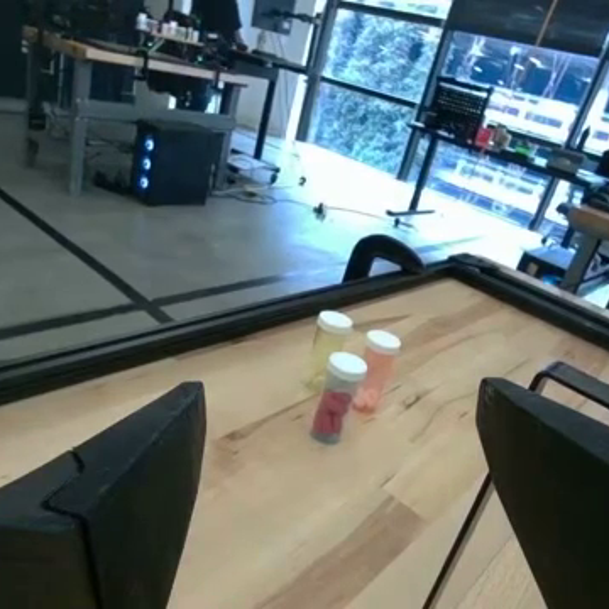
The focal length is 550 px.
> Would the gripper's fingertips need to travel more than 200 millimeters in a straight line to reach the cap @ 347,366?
yes
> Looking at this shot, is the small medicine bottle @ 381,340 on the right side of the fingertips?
yes
